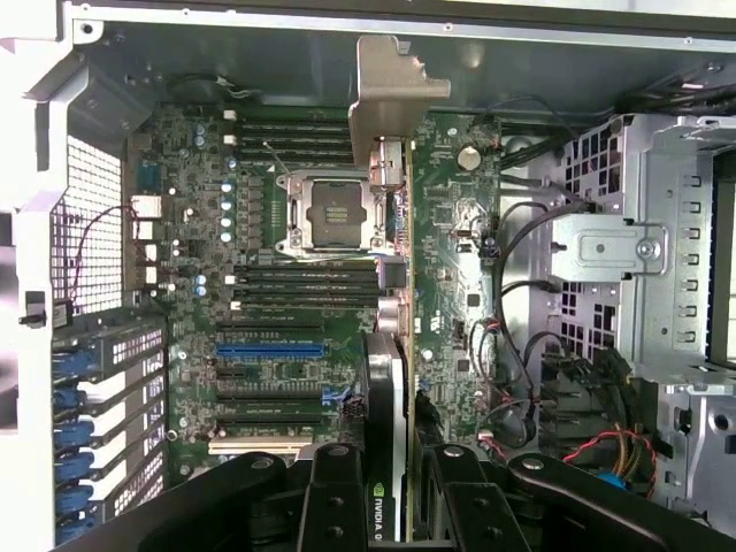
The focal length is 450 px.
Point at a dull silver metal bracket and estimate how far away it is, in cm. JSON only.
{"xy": [596, 247], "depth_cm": 32.3}
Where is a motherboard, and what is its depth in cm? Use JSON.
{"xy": [269, 315], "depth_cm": 38.7}
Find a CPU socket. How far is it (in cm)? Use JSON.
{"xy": [336, 217], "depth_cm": 38.6}
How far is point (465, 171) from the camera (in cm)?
39.4
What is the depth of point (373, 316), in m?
0.393
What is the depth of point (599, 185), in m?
0.356
